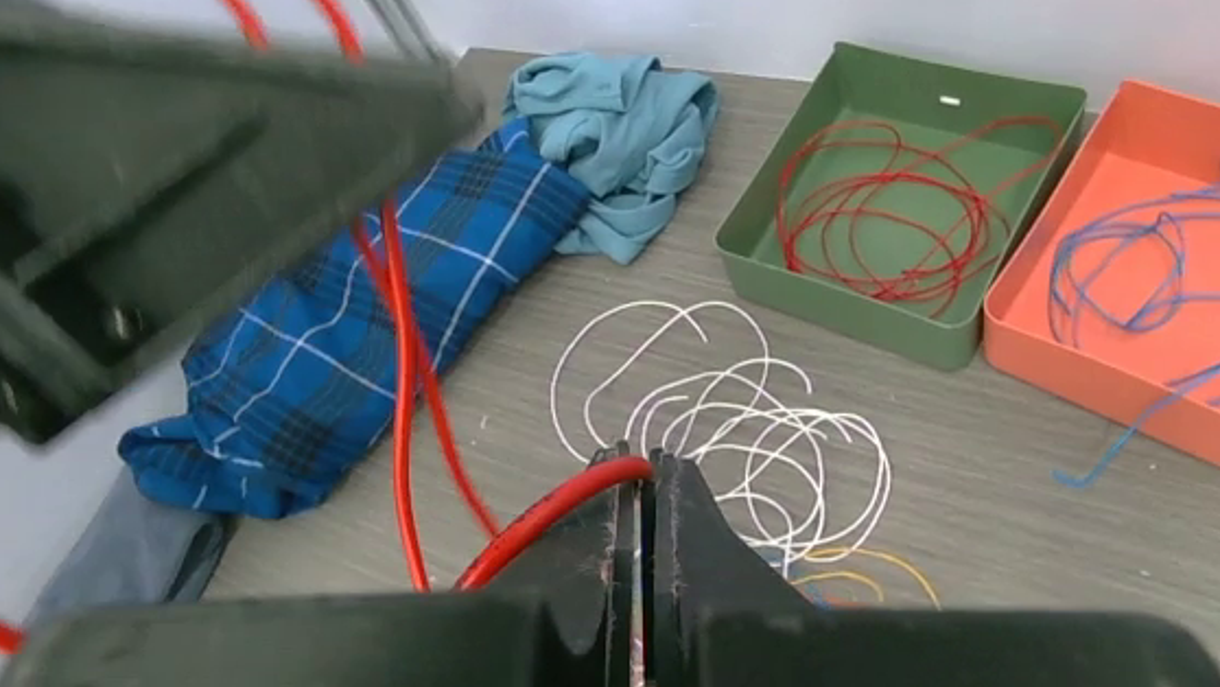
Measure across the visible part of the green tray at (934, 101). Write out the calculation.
Real size ≈ 20.7 cm
Edge pixels: (830, 326), (955, 68)
Apparent size = √((955 - 830)² + (326 - 68)²) = 287 px
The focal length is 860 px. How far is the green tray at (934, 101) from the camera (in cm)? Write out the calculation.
Distance = focal length × real size / apparent size = 860 × 20.7 / 287 = 62.0 cm
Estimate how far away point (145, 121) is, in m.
0.145
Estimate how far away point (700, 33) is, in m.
0.720
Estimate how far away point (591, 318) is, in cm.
65.6
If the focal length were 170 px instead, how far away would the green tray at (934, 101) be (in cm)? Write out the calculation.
Distance = focal length × real size / apparent size = 170 × 20.7 / 287 = 12.3 cm
